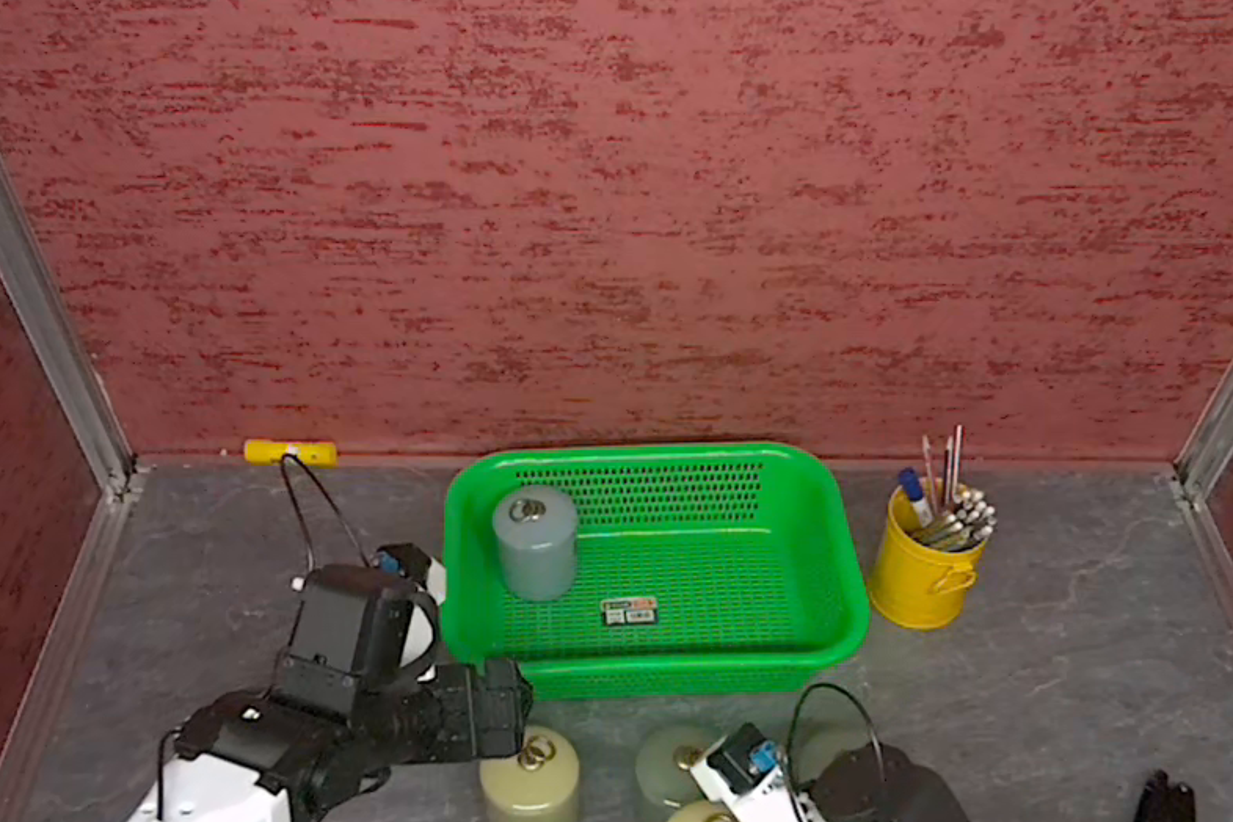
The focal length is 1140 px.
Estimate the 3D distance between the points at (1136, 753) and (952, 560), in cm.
23.8
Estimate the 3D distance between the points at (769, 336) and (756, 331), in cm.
1.5
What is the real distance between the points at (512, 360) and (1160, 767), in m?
0.72
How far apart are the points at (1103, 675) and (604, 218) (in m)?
0.64
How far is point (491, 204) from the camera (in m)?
1.02
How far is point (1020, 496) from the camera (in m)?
1.21
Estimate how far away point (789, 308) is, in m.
1.12
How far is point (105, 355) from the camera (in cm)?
116.7
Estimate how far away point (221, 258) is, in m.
1.07
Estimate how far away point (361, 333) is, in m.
1.14
